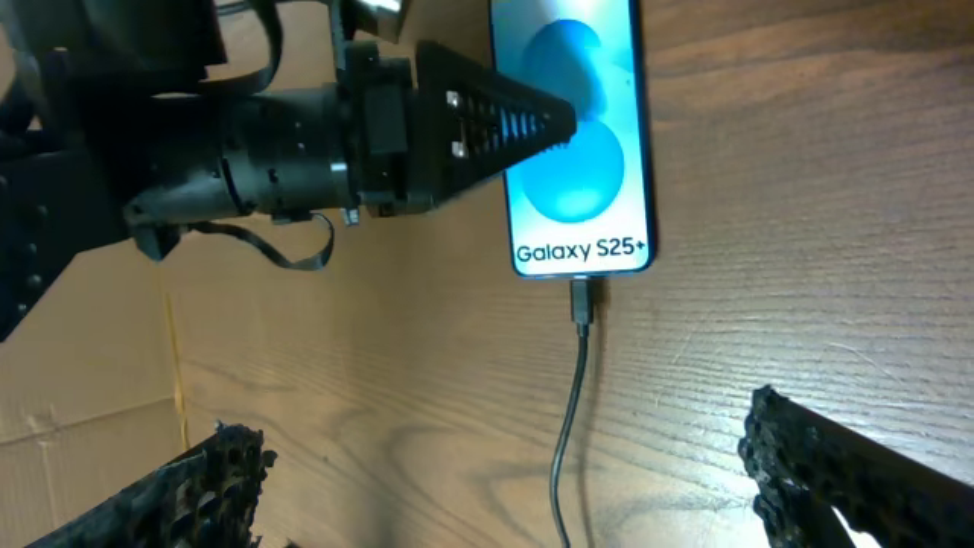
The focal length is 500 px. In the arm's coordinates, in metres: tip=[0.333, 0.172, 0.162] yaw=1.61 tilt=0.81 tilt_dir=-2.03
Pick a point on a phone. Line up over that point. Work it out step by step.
Phone: at (579, 183)
Spot straight below the gripper: (745, 329)
Offset right in the image ~ -0.078 m
Offset up in the image ~ 0.069 m
Image right, in the arm's axes = (cos(yaw), sin(yaw)) = (cos(1.61), sin(1.61)) = (-0.039, 0.999)
Image up, in the arm's axes = (-sin(yaw), cos(yaw)) = (-0.999, -0.039)
Move = offset right * image right + offset up * image up = -0.078 * (-0.039, 0.999) + 0.069 * (-0.999, -0.039) = (-0.066, -0.081) m
Target = tip + move = (0.333, 0.172) + (-0.066, -0.081) = (0.267, 0.091) m
Distance to move = sqrt((-0.066)**2 + (-0.081)**2) = 0.104 m
Lined up before the move (within 0.02 m)? 0.104 >= 0.02, so no
